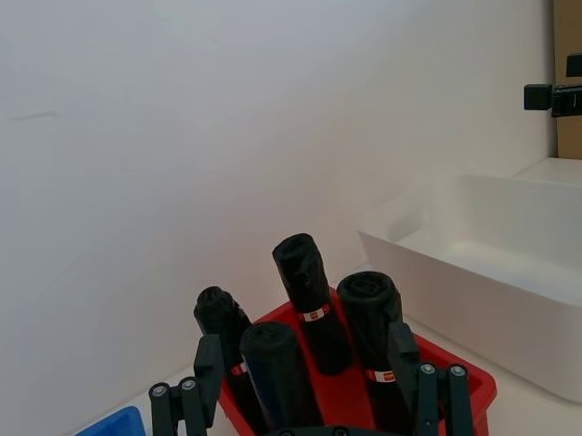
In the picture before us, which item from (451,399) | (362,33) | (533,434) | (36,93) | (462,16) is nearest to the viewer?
(451,399)

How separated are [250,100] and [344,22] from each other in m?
0.18

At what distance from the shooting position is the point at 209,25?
476 millimetres

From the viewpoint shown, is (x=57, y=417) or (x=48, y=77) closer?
(x=48, y=77)

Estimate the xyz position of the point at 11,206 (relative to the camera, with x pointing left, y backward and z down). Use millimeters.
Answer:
(287, -416, -12)

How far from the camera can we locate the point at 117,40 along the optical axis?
0.43 meters

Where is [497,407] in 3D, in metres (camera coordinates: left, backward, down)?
(-0.185, -0.371, 0.170)

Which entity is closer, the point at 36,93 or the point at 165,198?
the point at 36,93

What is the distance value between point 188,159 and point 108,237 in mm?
129

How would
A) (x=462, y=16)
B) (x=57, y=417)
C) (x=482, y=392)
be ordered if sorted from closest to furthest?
(x=482, y=392) < (x=57, y=417) < (x=462, y=16)

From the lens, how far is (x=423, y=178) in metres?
0.69

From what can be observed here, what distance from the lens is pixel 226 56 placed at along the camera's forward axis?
1.616ft

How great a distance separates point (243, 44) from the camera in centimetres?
50.0

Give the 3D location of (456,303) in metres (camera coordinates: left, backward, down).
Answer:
(-0.165, -0.412, 0.085)

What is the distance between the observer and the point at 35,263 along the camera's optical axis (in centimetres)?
43.7

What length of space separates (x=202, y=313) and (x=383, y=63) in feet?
1.49

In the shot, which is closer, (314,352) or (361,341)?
(361,341)

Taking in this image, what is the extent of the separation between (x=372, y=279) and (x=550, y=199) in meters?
0.30

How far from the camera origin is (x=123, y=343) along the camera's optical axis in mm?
501

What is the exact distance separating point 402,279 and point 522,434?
0.18 m

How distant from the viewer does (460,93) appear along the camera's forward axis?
2.284 feet

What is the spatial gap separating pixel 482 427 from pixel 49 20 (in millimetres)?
540

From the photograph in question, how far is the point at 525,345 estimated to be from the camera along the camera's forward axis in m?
0.36
